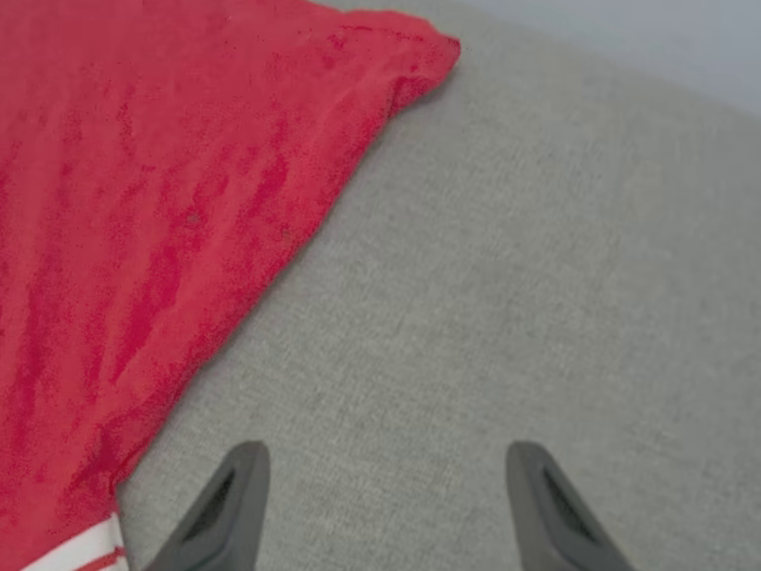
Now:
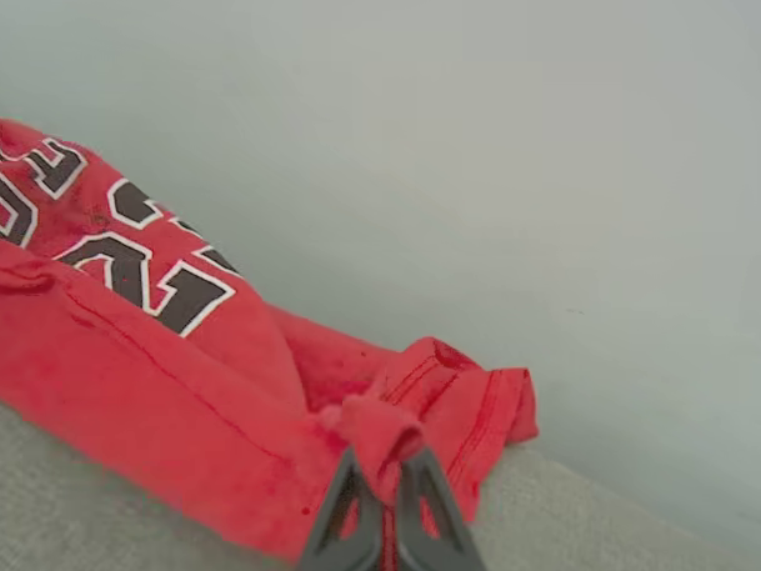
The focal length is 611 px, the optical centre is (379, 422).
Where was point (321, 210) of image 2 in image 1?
out of view
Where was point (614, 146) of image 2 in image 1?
out of view
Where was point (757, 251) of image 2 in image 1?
out of view
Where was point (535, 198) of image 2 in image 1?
out of view
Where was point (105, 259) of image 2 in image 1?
out of view
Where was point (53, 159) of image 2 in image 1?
out of view
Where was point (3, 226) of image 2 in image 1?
out of view
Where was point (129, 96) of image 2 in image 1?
out of view
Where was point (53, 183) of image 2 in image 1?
out of view
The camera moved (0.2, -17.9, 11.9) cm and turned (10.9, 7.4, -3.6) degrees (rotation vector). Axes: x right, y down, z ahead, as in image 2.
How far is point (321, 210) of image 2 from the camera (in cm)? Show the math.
Match in image 1: out of view, so can't triangulate
Depth by eye ≈ 42.4 cm
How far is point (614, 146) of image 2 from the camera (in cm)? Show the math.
Match in image 1: out of view, so can't triangulate
Depth by eye ≈ 32.1 cm
